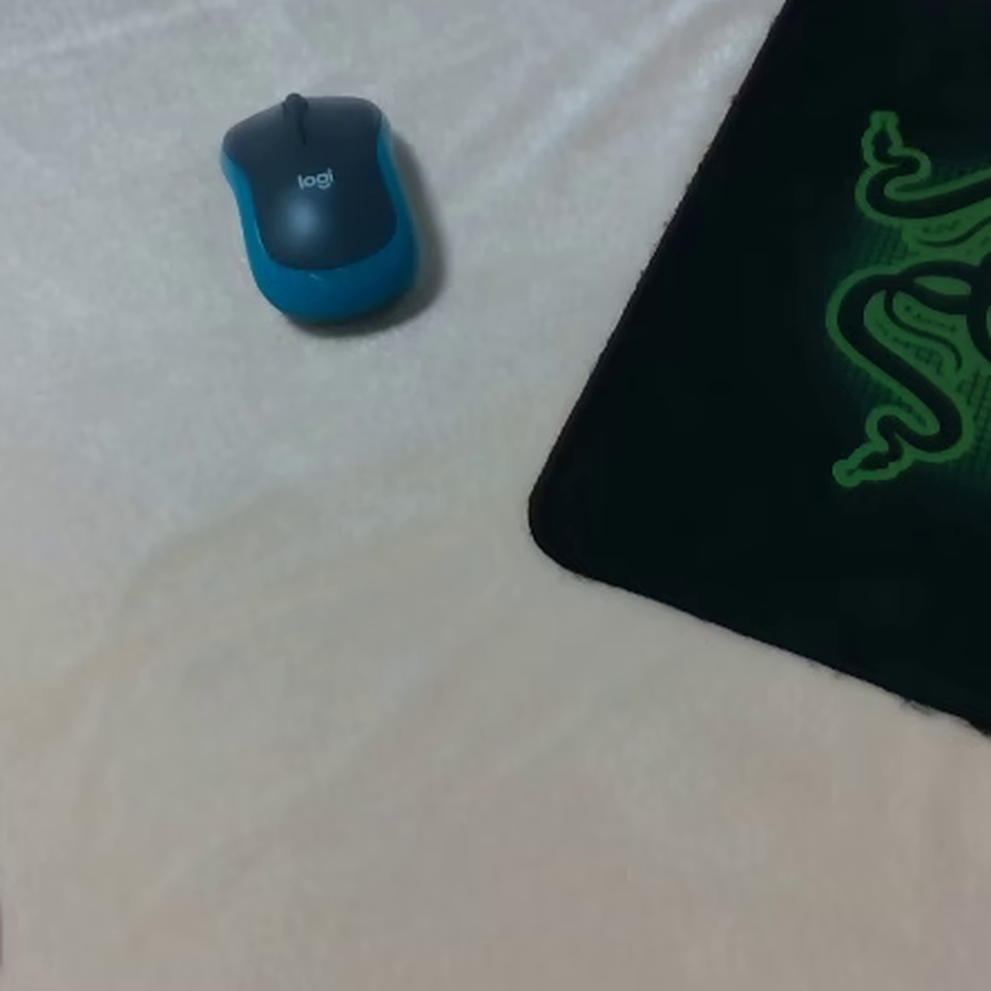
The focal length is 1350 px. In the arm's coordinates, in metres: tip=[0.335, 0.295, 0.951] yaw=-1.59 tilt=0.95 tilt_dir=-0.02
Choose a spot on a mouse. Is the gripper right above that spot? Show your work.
Mouse: pixel (324, 208)
Going straight down, the gripper lands: below the image
Error right in the image ≈ -0.054 m
Error up in the image ≈ 0.256 m
Image right, in the arm's axes = (cos(yaw), sin(yaw)) = (cos(-1.59), sin(-1.59)) = (-0.019, -1.000)
Image up, in the arm's axes = (-sin(yaw), cos(yaw)) = (1.000, -0.019)
Move = error right × image right + error up × image up = -0.054 × (-0.019, -1.000) + 0.256 × (1.000, -0.019) = (0.257, 0.049) m
Goal = tip + move = (0.335, 0.295) + (0.257, 0.049) = (0.592, 0.344) m
Distance to move = √(0.257² + 0.049²) = 0.262 m
Lined up (within 0.02 m)? 0.262 ≥ 0.02, so no
